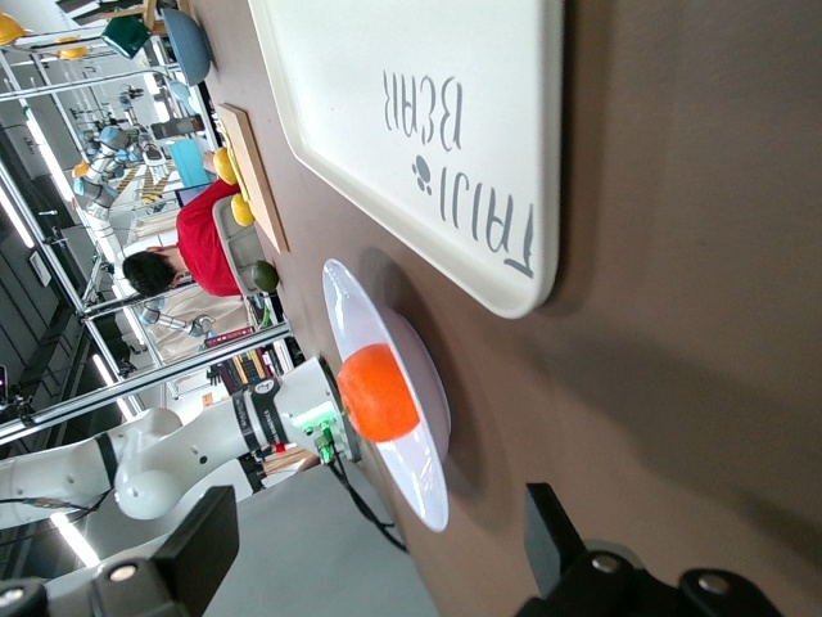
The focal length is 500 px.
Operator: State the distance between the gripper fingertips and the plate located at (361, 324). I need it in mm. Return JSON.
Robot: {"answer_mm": 263}
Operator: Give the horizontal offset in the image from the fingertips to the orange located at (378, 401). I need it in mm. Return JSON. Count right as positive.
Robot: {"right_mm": -13}
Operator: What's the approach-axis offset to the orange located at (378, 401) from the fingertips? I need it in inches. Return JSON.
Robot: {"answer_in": 7.4}
